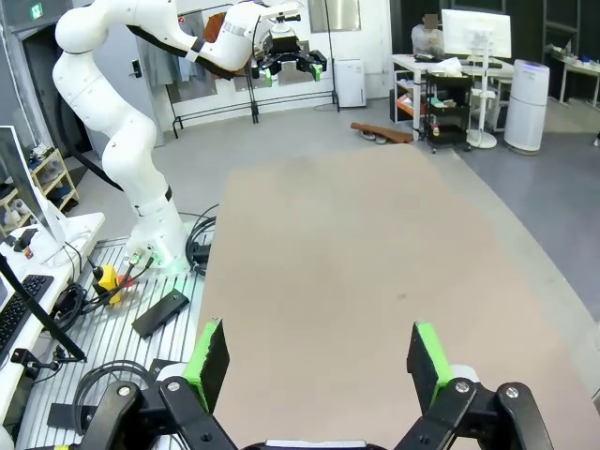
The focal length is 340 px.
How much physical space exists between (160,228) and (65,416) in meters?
0.542

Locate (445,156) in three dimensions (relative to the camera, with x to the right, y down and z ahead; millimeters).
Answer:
(1312, -694, 2833)

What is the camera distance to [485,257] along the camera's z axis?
1.967 ft

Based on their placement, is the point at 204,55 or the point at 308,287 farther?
the point at 204,55

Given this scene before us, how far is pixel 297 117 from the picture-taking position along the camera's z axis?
150.30 inches

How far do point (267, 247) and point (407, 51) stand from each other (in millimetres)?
4002

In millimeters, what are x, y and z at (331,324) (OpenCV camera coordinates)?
(49, 147, 530)

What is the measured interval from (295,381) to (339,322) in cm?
12.2

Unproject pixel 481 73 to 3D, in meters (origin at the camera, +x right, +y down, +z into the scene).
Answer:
(1.670, -1.472, 2.590)

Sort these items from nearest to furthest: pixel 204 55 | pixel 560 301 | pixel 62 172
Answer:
pixel 204 55, pixel 560 301, pixel 62 172

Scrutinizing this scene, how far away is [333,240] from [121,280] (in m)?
0.575

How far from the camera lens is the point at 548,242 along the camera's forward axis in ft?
5.965

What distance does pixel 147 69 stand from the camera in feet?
10.925

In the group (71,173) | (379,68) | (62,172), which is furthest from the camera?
(379,68)

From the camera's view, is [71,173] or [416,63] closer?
[416,63]

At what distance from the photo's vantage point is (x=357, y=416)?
0.403 m

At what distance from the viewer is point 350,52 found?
3.829 meters

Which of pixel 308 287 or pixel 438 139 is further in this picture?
pixel 438 139

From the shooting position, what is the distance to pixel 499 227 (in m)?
2.003

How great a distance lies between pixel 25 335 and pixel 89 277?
288 millimetres

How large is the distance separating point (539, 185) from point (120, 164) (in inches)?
115.70

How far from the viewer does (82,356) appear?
0.575 m

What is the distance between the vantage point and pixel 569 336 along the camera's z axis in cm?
128.0
